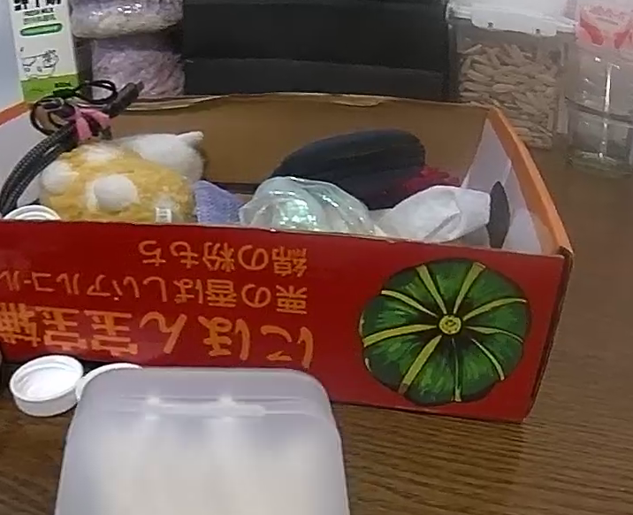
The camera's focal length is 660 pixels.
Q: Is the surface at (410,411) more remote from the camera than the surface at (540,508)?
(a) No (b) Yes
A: (b) Yes
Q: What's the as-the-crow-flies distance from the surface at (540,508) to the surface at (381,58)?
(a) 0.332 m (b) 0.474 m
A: (b) 0.474 m
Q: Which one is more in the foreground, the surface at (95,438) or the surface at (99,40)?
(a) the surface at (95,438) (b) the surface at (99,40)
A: (a) the surface at (95,438)
